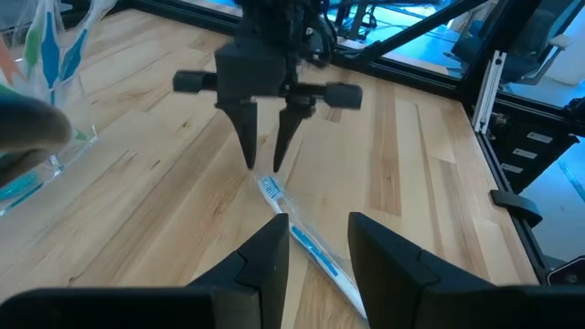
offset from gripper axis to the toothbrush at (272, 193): Left 0.033m / down 0.076m.
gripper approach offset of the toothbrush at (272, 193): 0.185m.
